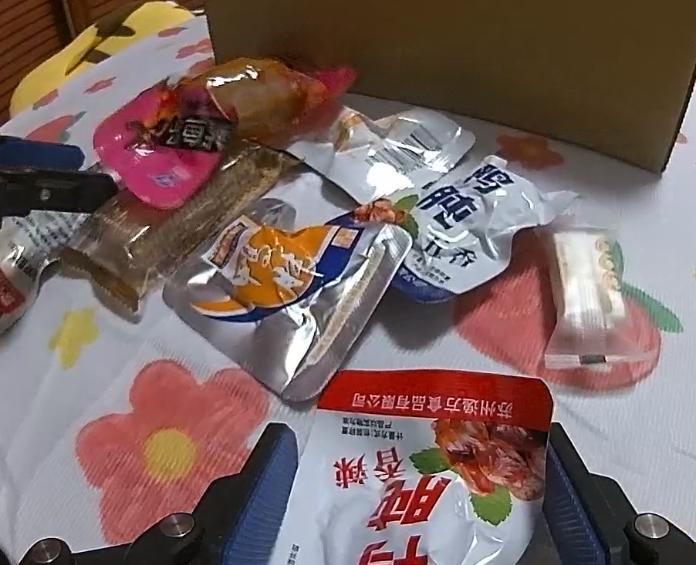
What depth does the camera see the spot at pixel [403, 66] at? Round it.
~0.24 meters.
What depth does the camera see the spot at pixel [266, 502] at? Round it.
~0.09 meters.
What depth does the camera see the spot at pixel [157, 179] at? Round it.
~0.17 meters.
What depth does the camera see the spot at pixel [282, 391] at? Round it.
~0.13 meters.
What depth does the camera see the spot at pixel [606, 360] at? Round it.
~0.12 meters.
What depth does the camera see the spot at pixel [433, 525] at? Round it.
~0.09 meters.
